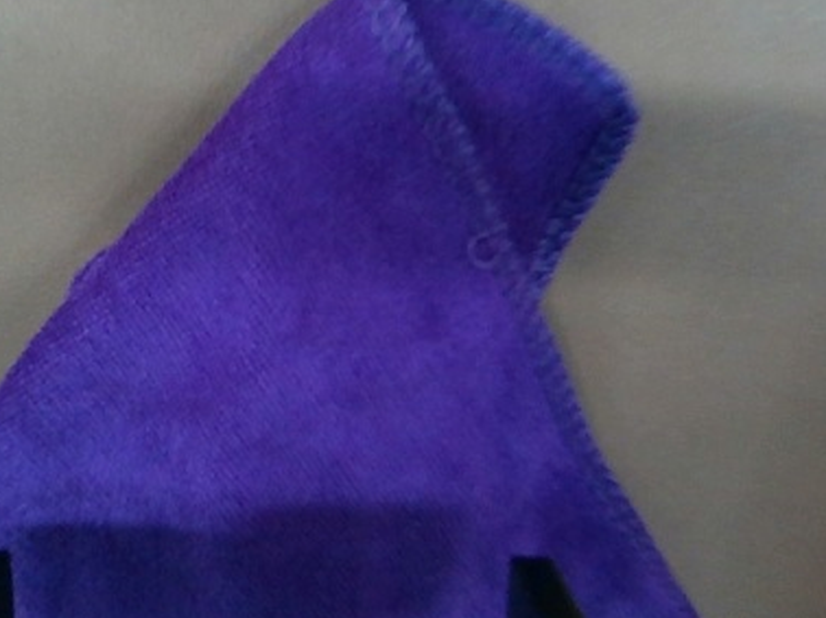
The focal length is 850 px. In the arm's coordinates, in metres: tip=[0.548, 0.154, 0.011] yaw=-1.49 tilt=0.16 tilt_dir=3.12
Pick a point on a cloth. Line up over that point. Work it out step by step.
Cloth: pixel (344, 416)
Where the gripper would land: (268, 573)
Error right in the image: about 0.015 m
Error up in the image: about 0.033 m
Image right, in the arm's axes = (cos(yaw), sin(yaw)) = (cos(-1.49), sin(-1.49)) = (0.081, -0.997)
Image up, in the arm's axes = (-sin(yaw), cos(yaw)) = (0.997, 0.081)
Move = error right * image right + error up * image up = 0.015 * (0.081, -0.997) + 0.033 * (0.997, 0.081) = (0.034, -0.012) m
New position = tip + move = (0.548, 0.154) + (0.034, -0.012) = (0.582, 0.142) m
Distance to move = sqrt(0.034^2 + (-0.012)^2) = 0.036 m
Lined up to begin with (within 0.02 m)? 0.036 >= 0.02, so no
